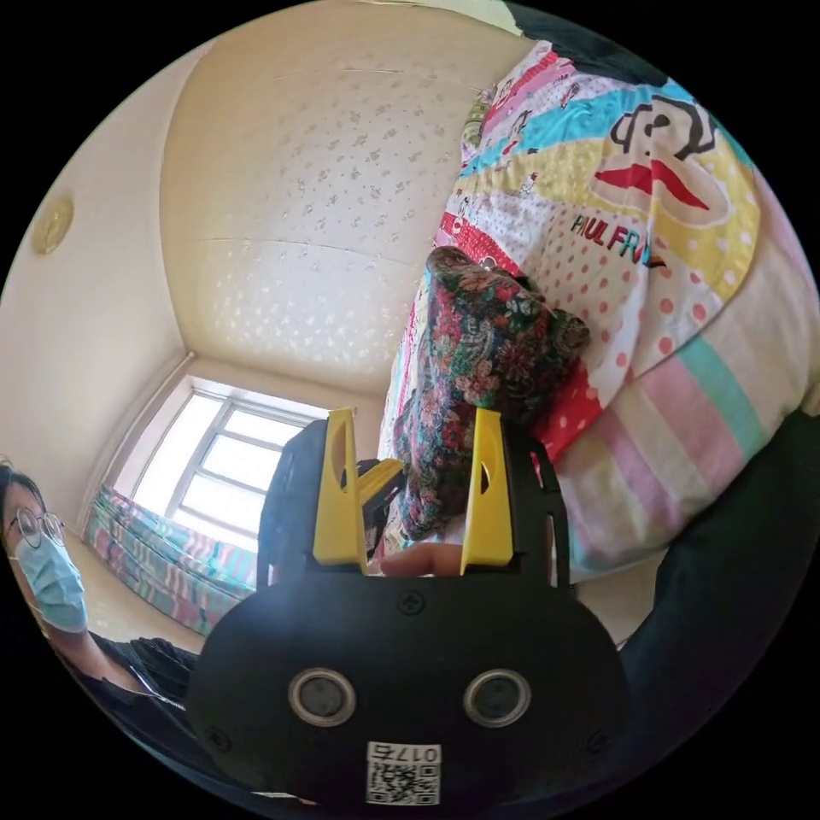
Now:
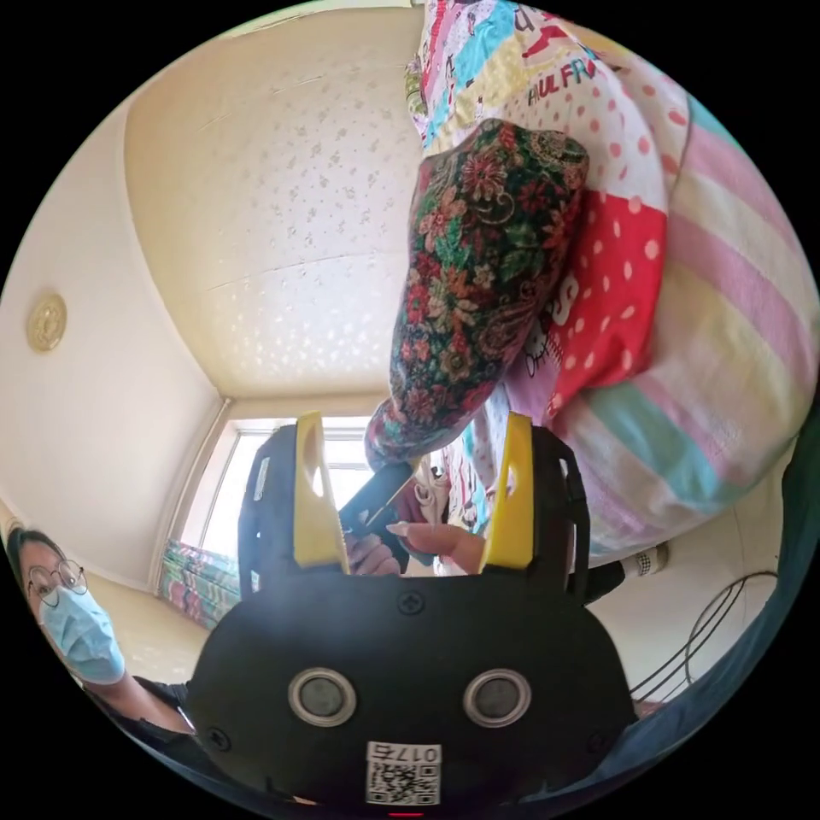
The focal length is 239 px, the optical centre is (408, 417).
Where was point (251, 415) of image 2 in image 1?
[209, 376]
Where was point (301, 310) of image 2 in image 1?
[290, 288]
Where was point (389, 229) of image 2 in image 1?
[399, 239]
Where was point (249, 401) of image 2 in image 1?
[211, 361]
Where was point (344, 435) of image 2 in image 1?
[294, 420]
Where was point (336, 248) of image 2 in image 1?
[344, 240]
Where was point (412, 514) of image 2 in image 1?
hidden
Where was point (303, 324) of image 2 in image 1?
[288, 302]
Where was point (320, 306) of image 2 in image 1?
[310, 290]
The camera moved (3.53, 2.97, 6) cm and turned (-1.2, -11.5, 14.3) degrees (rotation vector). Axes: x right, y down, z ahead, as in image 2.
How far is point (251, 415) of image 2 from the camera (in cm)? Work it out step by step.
Match in image 1: (209, 376)
Lens distortion: too large to triangulate
Estimated depth ≈ 246.2 cm
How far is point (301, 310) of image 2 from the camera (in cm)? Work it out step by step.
Match in image 1: (290, 288)
Lens distortion: too large to triangulate
Estimated depth ≈ 179.9 cm
